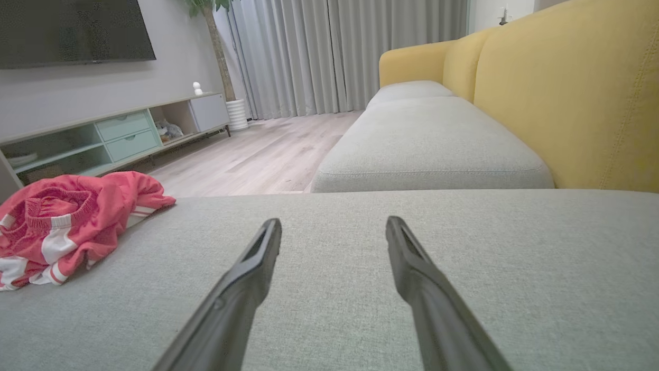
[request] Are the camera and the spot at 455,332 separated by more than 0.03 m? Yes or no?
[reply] Yes
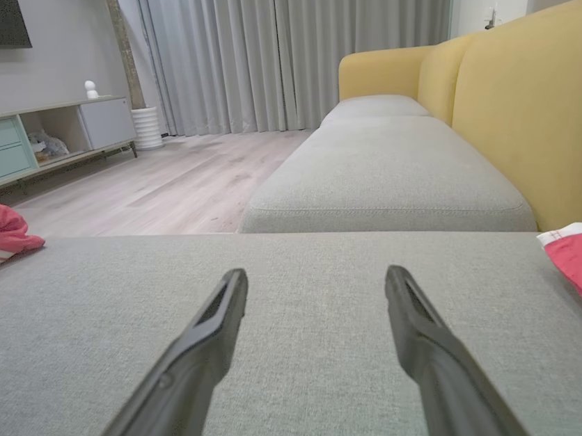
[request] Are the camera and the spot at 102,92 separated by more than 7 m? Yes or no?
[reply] No
